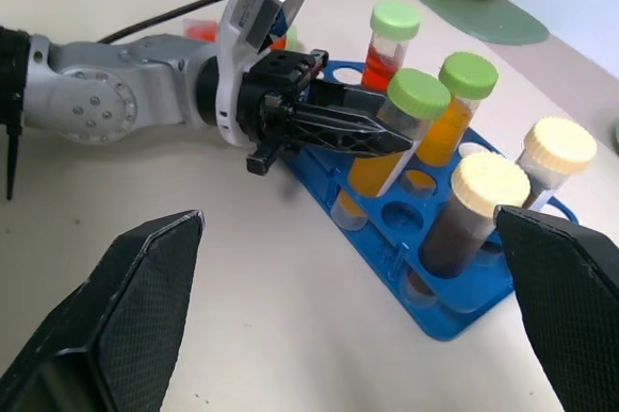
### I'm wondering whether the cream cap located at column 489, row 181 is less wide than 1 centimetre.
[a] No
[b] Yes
[a] No

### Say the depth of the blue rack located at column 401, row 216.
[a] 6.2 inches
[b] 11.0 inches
[b] 11.0 inches

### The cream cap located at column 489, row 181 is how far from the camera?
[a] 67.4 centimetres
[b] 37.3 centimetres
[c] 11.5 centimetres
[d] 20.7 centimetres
[d] 20.7 centimetres

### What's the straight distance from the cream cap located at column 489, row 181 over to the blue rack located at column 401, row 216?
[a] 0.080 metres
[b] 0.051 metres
[a] 0.080 metres

